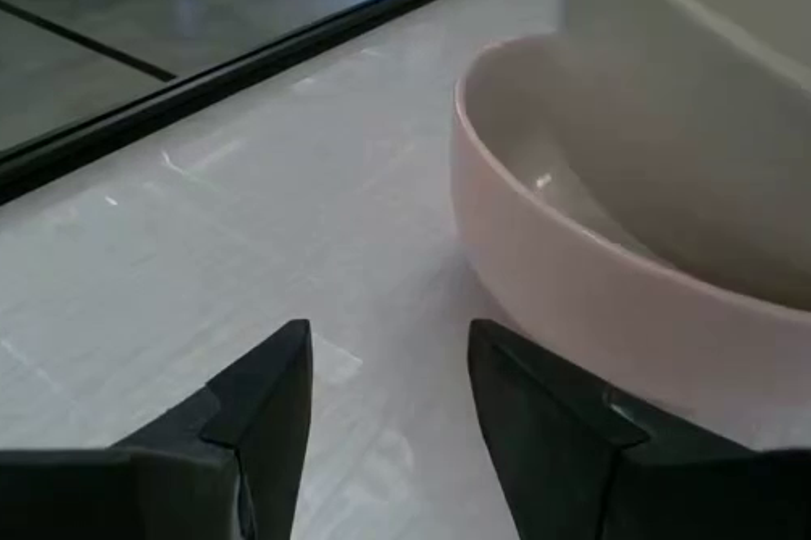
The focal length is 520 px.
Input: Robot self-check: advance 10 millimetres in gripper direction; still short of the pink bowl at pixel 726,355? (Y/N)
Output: Y
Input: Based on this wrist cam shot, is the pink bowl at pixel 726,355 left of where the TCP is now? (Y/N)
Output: N
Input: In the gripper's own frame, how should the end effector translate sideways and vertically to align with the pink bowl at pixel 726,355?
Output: right by 97 millimetres, down by 20 millimetres
